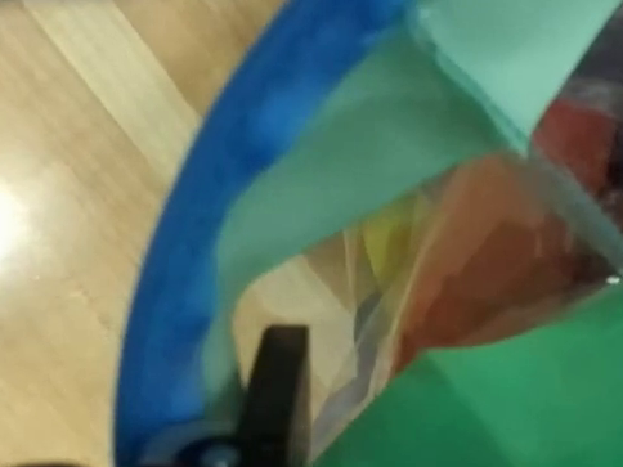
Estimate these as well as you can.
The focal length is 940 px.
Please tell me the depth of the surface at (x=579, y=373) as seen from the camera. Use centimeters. The depth is 16.1 centimeters.
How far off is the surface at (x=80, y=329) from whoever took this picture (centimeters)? Depth: 39.0 centimeters.
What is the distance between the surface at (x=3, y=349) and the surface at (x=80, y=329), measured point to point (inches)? About 1.3 inches apart.
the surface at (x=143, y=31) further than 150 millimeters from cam yes
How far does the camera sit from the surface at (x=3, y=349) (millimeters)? Roughly 393 millimeters.
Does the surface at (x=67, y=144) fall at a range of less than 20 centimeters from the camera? no
